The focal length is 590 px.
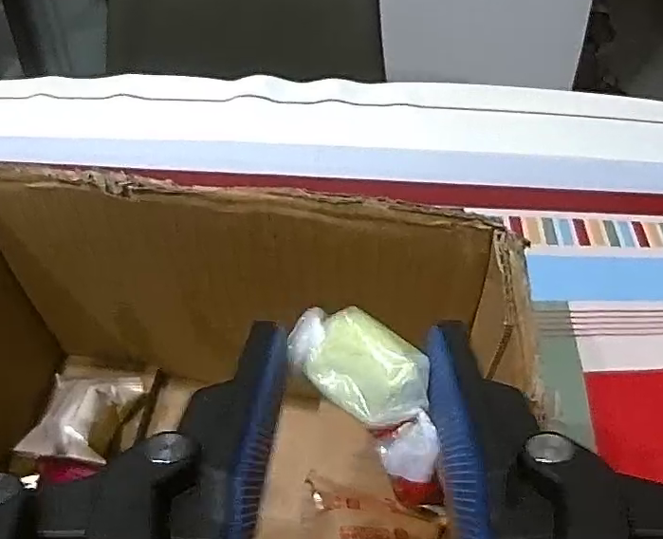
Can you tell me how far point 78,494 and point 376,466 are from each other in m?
0.22

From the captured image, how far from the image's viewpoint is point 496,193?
0.43 meters

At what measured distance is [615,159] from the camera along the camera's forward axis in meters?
0.45

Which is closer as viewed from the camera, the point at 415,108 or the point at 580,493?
the point at 580,493

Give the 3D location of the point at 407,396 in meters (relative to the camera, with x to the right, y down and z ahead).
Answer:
(0.016, 0.027, 0.121)

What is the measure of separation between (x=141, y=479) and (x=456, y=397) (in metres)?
0.05

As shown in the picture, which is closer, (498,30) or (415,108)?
(415,108)

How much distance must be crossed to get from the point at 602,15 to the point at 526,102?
1.65m

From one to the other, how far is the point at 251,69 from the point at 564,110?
431 mm

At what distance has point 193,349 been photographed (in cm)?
28.7

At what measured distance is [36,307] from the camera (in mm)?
290

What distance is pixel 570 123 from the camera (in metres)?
0.48

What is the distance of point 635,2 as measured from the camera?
2368 millimetres

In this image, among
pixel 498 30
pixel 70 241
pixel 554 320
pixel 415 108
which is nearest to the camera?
pixel 70 241

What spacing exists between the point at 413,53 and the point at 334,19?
0.62 meters

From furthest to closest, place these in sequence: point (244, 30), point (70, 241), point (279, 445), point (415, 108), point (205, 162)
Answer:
point (244, 30)
point (415, 108)
point (205, 162)
point (279, 445)
point (70, 241)

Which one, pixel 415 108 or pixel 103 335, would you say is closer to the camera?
pixel 103 335

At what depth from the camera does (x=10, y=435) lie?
274 mm

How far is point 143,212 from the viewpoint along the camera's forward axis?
216 millimetres

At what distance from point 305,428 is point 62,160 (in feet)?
1.05

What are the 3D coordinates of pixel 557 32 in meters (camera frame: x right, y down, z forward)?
(0.518, -0.529, 1.188)

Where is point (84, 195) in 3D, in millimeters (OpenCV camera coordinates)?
(-97, -26, 215)

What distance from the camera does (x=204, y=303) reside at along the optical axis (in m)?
0.26
